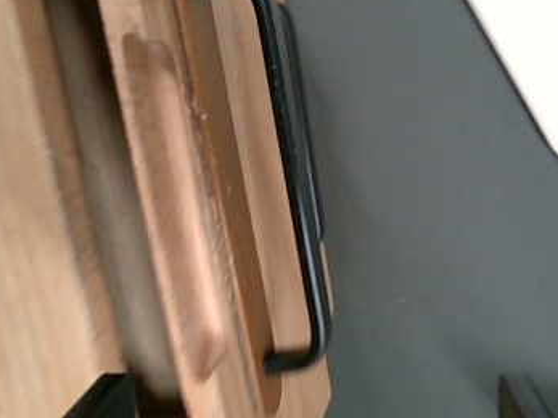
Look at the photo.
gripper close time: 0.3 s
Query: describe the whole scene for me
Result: A close-up, tilted view shows light wooden parts on the left, one with a rounded groove and one with a black bar handle. A plain grey surface fills most of the right side, with a white area in the top right corner. Dark gripper tips poke in at the bottom edge.
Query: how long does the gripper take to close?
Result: The gripper takes 0.3 s to close.
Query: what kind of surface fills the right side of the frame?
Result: A plain, smooth grey surface
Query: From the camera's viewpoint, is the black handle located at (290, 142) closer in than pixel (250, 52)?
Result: Yes.
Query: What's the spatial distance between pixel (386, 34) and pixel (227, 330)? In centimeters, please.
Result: ~33.3cm.
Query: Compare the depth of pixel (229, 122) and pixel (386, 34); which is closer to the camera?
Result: Pixel (229, 122).
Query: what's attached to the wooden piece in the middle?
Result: A black bar handle
